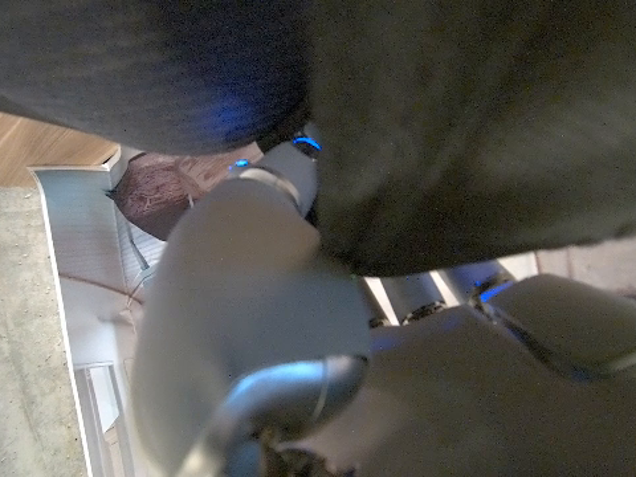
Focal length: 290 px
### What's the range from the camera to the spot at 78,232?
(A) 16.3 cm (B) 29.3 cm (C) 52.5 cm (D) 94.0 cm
C

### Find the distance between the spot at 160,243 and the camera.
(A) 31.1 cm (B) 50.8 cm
B

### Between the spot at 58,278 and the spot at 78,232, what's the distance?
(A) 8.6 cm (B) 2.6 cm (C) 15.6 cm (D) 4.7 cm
A

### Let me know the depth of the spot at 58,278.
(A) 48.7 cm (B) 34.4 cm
A

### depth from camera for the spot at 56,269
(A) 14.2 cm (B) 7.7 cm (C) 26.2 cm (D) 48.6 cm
D

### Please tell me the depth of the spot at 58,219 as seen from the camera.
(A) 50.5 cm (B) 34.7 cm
A

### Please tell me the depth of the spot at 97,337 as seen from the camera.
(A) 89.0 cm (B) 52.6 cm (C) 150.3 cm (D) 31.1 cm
B

